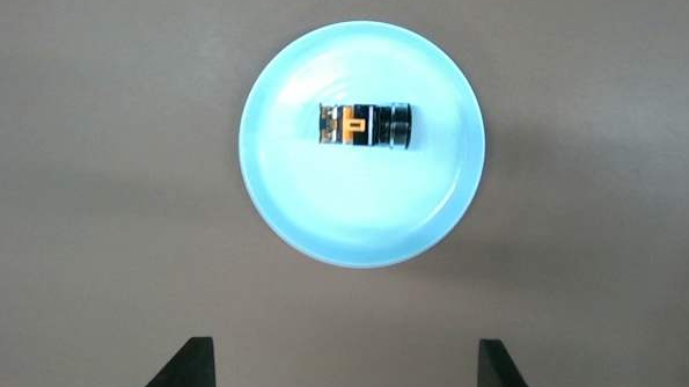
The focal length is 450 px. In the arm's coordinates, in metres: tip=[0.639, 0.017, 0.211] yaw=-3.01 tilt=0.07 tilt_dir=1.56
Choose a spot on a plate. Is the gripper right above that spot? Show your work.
Plate: at (349, 225)
Spot straight below the gripper: (364, 233)
Offset right in the image ≈ -0.012 m
Offset up in the image ≈ 0.008 m
Image right, in the arm's axes = (cos(yaw), sin(yaw)) = (cos(-3.01), sin(-3.01)) = (-0.991, -0.131)
Image up, in the arm's axes = (-sin(yaw), cos(yaw)) = (0.131, -0.991)
Move = offset right × image right + offset up × image up = -0.012 × (-0.991, -0.131) + 0.008 × (0.131, -0.991) = (0.013, -0.006) m
Target = tip + move = (0.639, 0.017) + (0.013, -0.006) = (0.652, 0.011) m
Length of the move = √(0.013² + (-0.006)²) = 0.014 m
Lined up (within 0.02 m)? 0.014 < 0.02, so yes
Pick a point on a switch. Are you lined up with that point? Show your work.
Switch: at (365, 126)
Spot straight below the gripper: (364, 233)
Offset right in the image ≈ 0.003 m
Offset up in the image ≈ 0.085 m
Image right, in the arm's axes = (cos(yaw), sin(yaw)) = (cos(-3.01), sin(-3.01)) = (-0.991, -0.131)
Image up, in the arm's axes = (-sin(yaw), cos(yaw)) = (0.131, -0.991)
Move = offset right × image right + offset up × image up = 0.003 × (-0.991, -0.131) + 0.085 × (0.131, -0.991) = (0.008, -0.085) m
Target = tip + move = (0.639, 0.017) + (0.008, -0.085) = (0.647, -0.068) m
Length of the move = √(0.008² + (-0.085)²) = 0.085 m
Lined up (within 0.02 m)? 0.085 ≥ 0.02, so no
